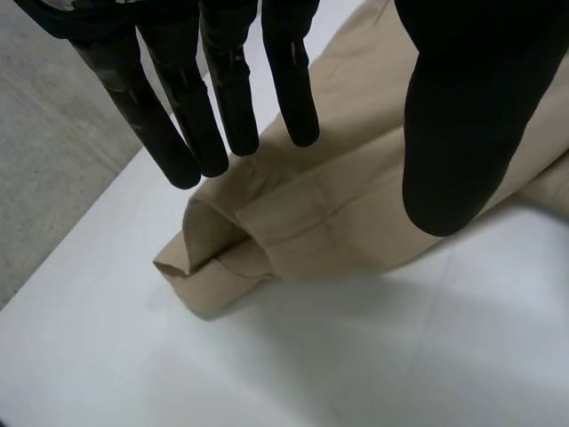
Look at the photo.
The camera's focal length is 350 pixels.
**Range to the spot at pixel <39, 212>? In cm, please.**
50.6 centimetres

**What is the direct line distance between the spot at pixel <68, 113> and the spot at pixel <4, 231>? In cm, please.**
19.2 centimetres

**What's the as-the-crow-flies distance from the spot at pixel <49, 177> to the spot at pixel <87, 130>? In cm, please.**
9.1 centimetres

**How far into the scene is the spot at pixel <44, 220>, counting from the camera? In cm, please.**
51.1 centimetres

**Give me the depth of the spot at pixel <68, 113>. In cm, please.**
52.1 centimetres

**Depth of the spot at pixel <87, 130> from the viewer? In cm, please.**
54.0 centimetres

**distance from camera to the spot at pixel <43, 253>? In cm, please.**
51.4 centimetres

